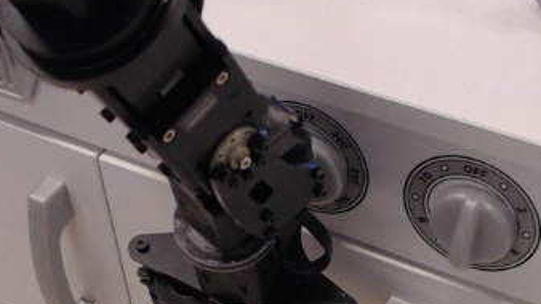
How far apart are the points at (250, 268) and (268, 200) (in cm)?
3.8
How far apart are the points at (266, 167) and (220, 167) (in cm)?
2.2
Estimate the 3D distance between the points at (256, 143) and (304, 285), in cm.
11.1
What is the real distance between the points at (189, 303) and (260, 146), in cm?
14.0
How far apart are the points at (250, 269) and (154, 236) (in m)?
0.07
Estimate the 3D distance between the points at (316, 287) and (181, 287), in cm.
6.3
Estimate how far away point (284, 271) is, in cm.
40.4
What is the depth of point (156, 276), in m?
0.42
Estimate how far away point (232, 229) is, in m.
0.34
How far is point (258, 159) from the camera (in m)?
0.31
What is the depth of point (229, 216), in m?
0.32
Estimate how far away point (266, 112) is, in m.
0.34
